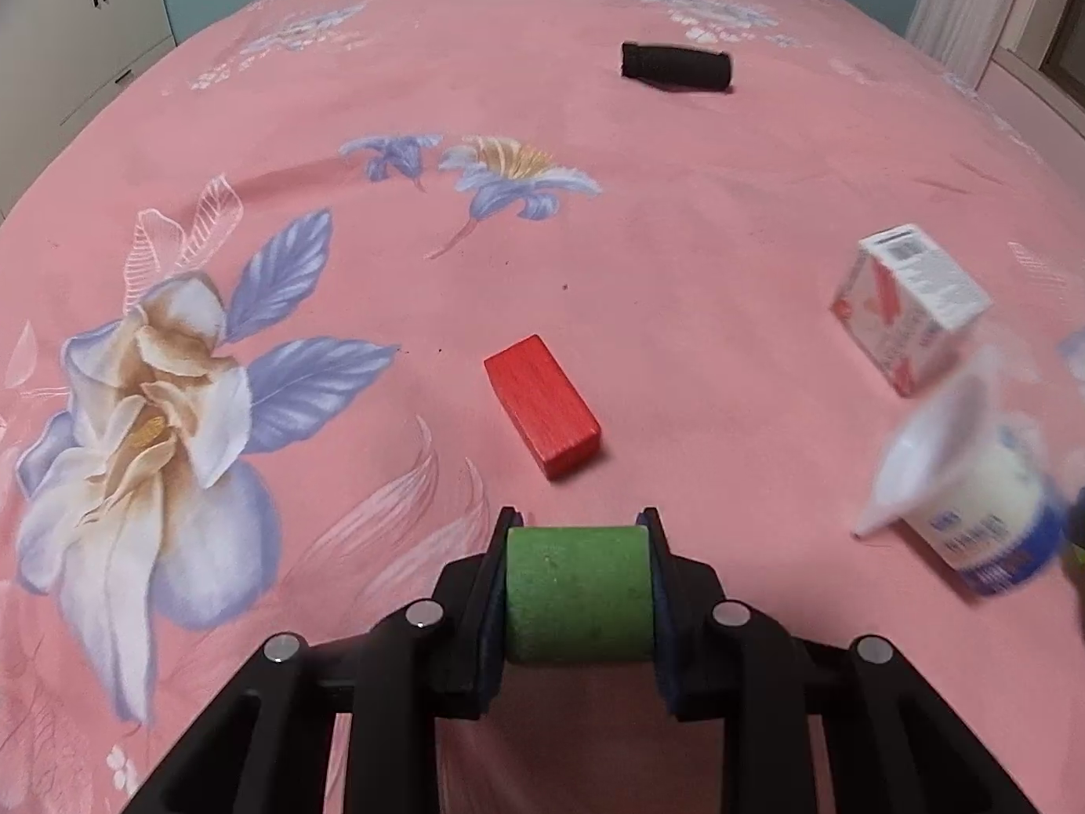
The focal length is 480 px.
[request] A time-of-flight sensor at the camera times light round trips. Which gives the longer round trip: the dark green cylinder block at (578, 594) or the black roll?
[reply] The black roll
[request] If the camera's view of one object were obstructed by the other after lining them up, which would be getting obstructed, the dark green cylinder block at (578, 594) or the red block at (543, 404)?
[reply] The red block
